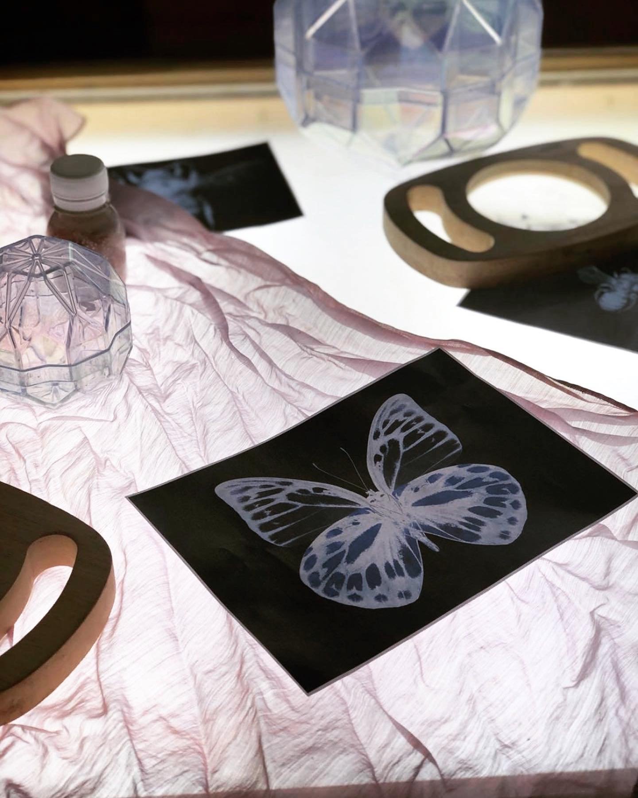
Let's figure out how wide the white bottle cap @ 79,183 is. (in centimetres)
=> 4 centimetres
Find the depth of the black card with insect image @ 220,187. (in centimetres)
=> 108 centimetres
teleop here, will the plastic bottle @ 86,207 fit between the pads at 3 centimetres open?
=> no
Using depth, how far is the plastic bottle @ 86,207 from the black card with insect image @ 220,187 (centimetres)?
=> 19 centimetres
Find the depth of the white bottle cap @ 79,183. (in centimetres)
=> 89 centimetres
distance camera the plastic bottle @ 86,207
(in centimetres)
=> 91 centimetres
